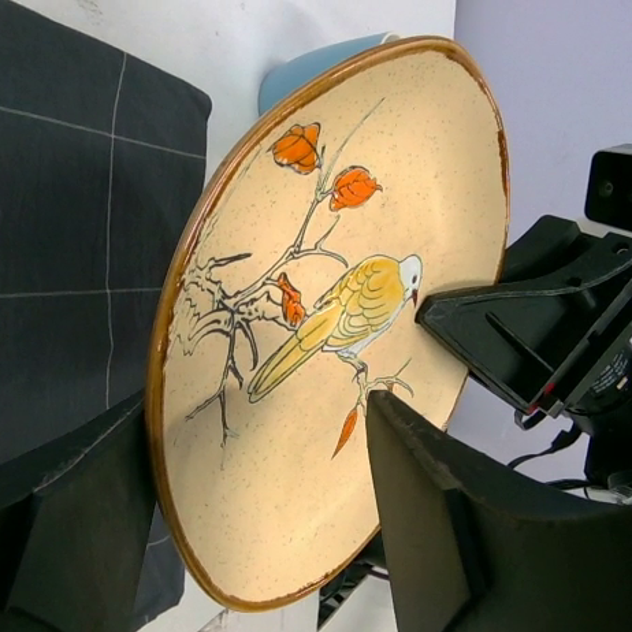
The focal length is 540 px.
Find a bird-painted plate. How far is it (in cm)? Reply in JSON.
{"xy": [359, 204], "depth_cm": 18.2}
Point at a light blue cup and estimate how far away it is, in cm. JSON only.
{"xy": [289, 75], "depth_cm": 39.6}
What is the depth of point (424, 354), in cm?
25.0
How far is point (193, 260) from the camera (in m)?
0.128
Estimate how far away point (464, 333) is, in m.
0.248
